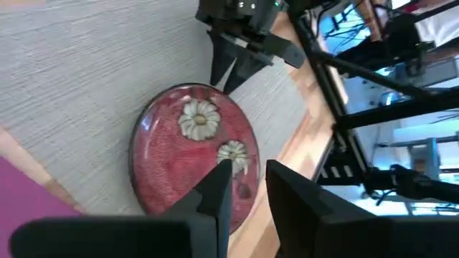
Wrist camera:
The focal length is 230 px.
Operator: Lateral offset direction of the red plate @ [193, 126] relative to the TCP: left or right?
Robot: For the red plate @ [193, 126], it's left.
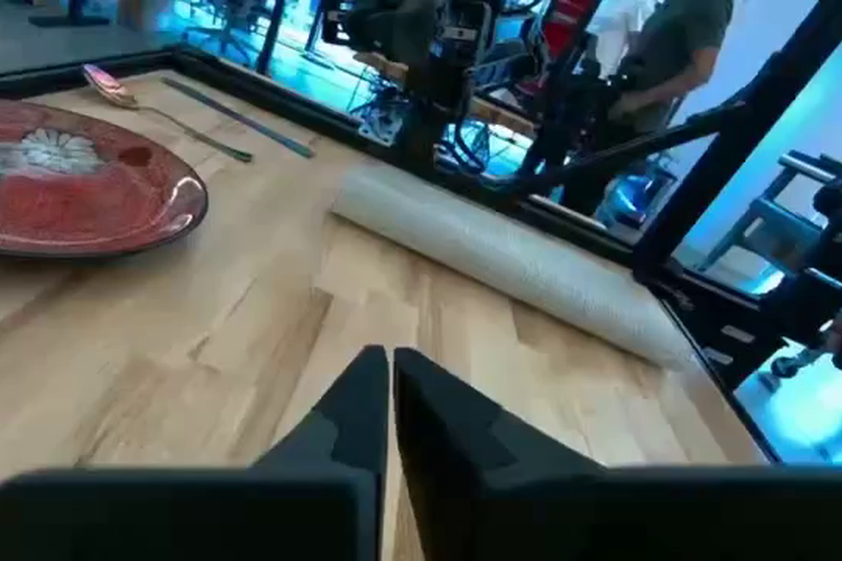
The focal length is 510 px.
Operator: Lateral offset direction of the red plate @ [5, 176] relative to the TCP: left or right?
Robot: For the red plate @ [5, 176], it's left.
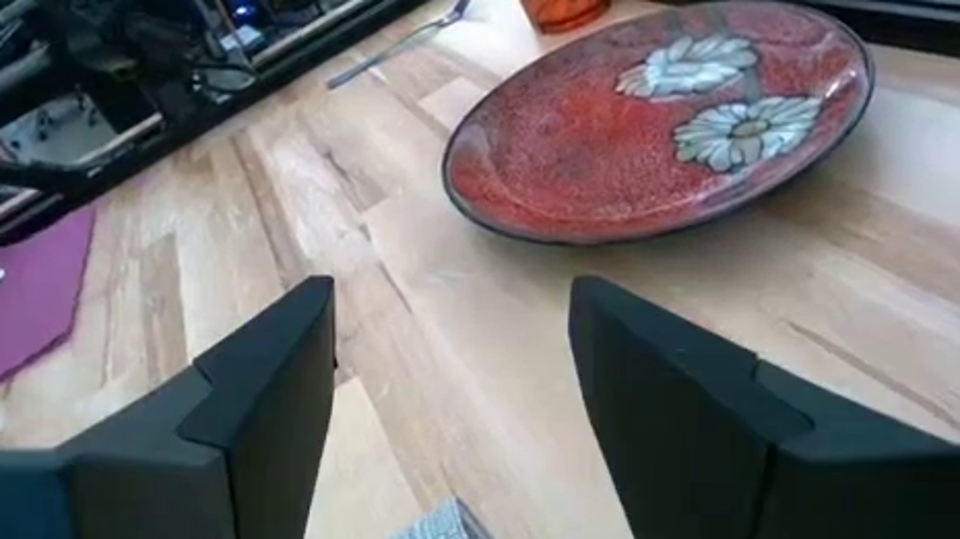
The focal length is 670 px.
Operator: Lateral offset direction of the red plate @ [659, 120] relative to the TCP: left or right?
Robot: For the red plate @ [659, 120], it's right.
